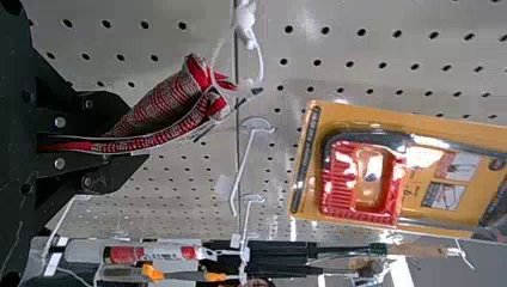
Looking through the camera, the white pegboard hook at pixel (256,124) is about 11 in away.
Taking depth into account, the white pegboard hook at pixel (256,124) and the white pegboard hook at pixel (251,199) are 7 in apart.
